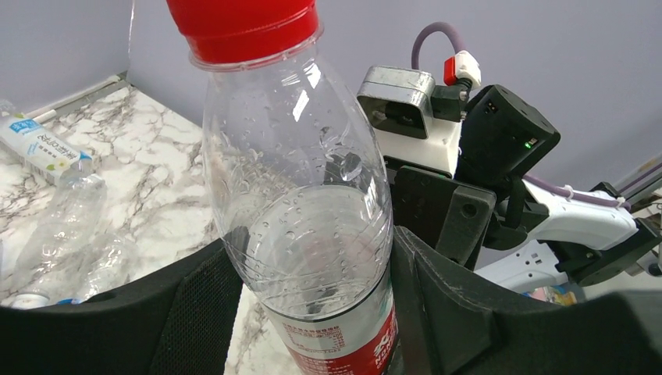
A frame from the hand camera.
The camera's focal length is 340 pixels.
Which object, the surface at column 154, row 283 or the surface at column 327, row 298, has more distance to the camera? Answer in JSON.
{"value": "surface at column 327, row 298"}
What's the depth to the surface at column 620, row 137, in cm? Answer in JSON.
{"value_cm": 61.8}
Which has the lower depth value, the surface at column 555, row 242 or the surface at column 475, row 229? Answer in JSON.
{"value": "surface at column 475, row 229"}
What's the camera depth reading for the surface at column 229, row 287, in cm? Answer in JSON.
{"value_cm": 11.9}
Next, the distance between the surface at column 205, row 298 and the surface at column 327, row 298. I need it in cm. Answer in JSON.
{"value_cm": 3.8}
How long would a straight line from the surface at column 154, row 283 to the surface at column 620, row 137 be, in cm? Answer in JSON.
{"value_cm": 79.3}
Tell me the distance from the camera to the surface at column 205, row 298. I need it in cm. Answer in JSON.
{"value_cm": 9.7}
